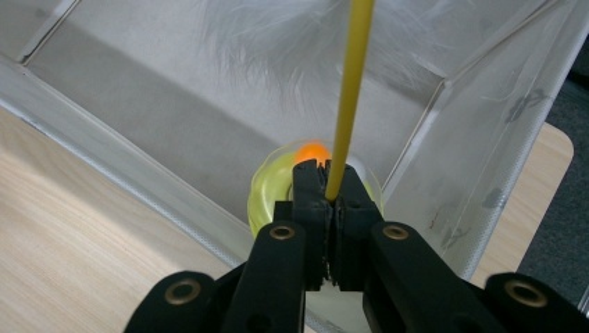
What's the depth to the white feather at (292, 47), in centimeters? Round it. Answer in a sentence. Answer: The distance between the lens and the white feather at (292, 47) is 36cm.
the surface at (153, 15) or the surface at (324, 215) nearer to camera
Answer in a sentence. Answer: Of the surface at (324, 215) and the surface at (153, 15), the one nearer the lens is the surface at (324, 215).
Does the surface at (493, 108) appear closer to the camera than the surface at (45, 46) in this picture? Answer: yes
